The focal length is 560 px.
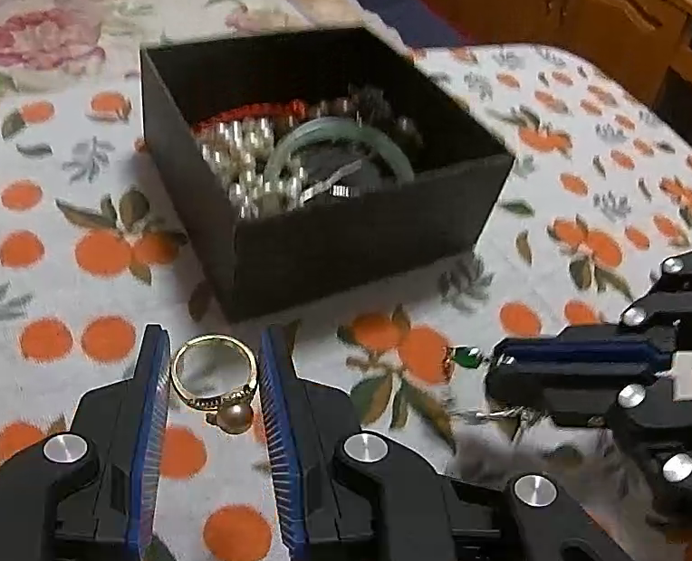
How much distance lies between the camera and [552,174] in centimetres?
32.9

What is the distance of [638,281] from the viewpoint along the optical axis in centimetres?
28.0

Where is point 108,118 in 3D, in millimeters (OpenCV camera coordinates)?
(-131, -89, 280)

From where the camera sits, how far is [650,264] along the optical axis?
0.959 ft

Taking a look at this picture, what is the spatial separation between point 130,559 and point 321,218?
0.137 metres

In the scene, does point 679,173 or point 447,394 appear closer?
point 447,394

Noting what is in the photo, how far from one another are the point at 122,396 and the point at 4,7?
123.4 cm

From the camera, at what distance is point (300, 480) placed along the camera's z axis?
8.0 centimetres

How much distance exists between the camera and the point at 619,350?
0.163 metres

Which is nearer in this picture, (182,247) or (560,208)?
(182,247)

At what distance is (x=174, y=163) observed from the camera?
0.225 meters

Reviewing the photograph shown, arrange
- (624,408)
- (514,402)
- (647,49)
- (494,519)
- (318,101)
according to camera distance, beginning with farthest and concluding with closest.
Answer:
(647,49)
(318,101)
(514,402)
(624,408)
(494,519)

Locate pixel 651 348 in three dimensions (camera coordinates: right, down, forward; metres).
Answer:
(0.099, 0.024, 0.158)

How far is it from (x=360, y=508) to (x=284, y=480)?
0.50 inches

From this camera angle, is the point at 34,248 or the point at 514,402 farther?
the point at 34,248

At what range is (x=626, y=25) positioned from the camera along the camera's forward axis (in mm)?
1227

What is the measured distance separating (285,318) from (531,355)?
0.096 m

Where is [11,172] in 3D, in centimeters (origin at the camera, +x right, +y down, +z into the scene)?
(-16.6, -5.2, 23.8)

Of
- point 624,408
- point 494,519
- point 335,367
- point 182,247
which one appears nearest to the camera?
point 494,519

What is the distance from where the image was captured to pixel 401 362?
21.7cm

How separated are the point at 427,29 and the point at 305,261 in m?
1.075

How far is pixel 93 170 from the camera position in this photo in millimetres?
251

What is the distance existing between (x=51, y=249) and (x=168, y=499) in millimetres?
121
